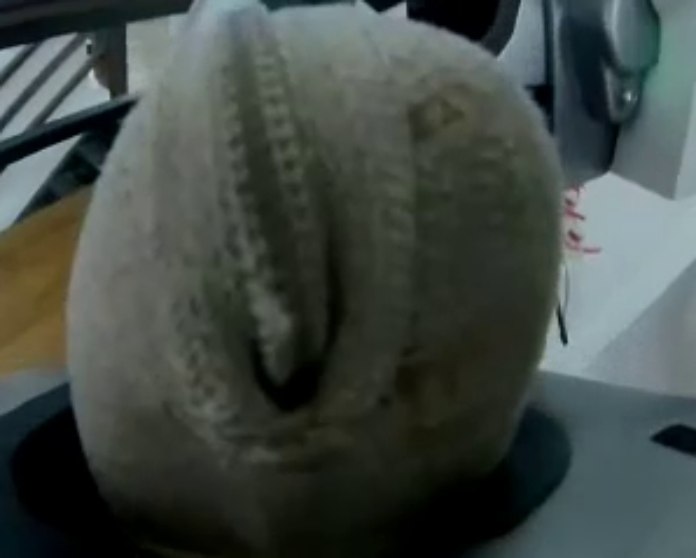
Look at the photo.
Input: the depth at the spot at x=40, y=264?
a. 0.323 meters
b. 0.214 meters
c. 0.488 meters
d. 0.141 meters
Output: a. 0.323 meters
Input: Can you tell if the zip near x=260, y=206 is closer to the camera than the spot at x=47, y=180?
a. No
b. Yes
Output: b. Yes
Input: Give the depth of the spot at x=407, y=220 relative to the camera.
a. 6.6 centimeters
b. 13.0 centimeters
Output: a. 6.6 centimeters
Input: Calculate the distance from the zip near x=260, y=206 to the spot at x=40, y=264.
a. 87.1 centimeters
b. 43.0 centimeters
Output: b. 43.0 centimeters
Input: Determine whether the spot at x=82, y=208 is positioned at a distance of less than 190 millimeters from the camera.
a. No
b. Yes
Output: a. No
